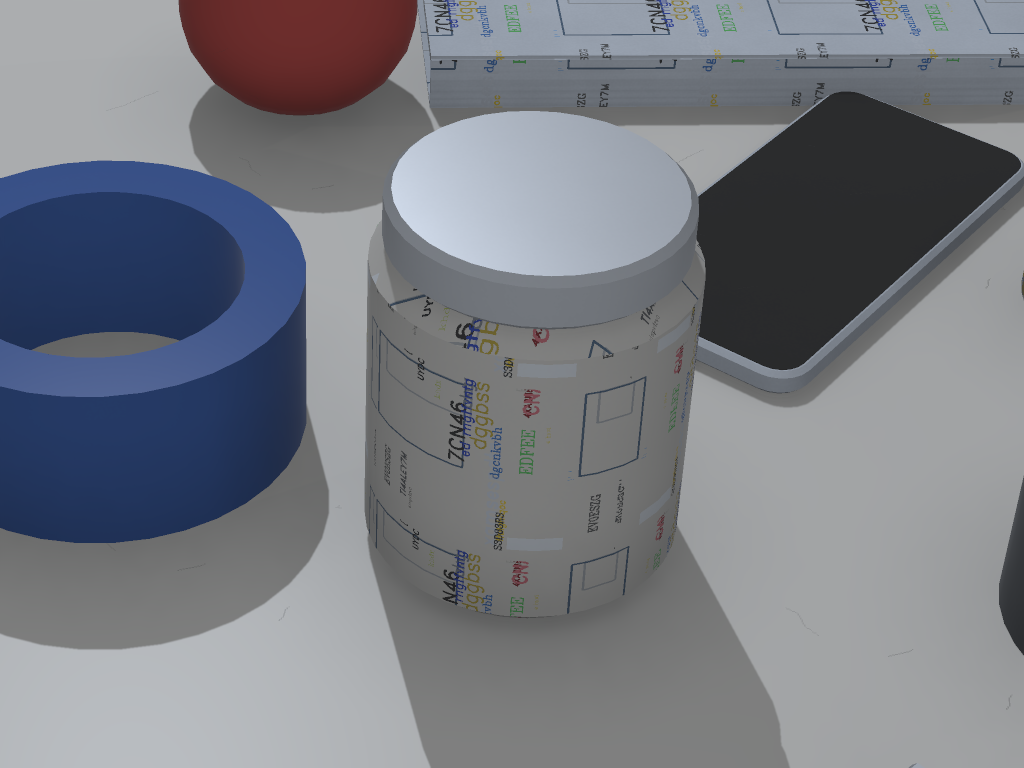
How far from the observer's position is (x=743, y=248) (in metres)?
0.739

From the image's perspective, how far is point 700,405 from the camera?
69.0 cm

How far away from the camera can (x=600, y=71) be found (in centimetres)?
80.8

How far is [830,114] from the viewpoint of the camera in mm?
803

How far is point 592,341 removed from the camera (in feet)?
1.845

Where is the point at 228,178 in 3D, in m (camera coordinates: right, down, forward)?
(-0.089, -0.065, 0.771)

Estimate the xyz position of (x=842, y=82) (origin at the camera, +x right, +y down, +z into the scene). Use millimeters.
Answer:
(111, -101, 819)

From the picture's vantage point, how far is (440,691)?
59.5 centimetres

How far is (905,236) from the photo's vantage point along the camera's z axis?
0.748 m

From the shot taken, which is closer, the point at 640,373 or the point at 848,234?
the point at 640,373

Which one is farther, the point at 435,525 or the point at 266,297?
the point at 266,297

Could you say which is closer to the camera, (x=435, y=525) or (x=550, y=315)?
(x=550, y=315)

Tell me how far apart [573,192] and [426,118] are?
0.765ft

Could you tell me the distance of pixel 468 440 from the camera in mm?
578

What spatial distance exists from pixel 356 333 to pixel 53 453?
0.123 m

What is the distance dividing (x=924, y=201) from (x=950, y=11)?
0.348ft

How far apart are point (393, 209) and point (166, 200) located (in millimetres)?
123
